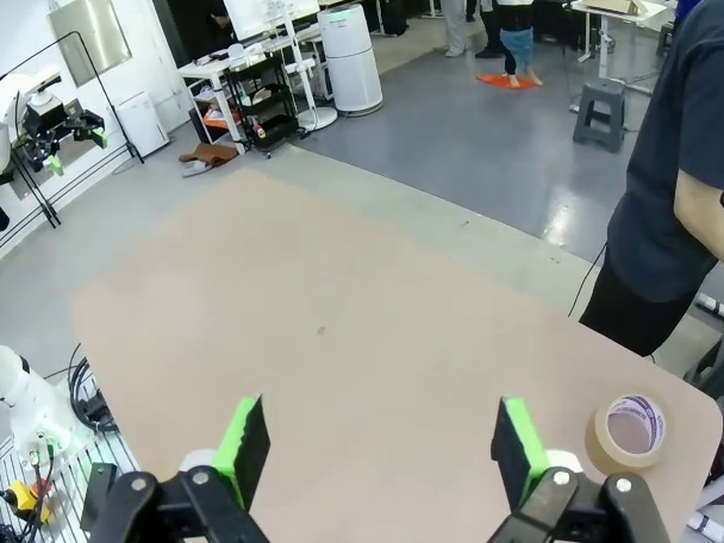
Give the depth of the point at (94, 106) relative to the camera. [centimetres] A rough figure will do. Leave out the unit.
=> 316
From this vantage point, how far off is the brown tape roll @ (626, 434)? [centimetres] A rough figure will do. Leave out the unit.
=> 44
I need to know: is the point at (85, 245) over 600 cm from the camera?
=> no
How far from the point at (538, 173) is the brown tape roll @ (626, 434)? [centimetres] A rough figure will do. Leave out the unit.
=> 216
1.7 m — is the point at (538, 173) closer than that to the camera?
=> no
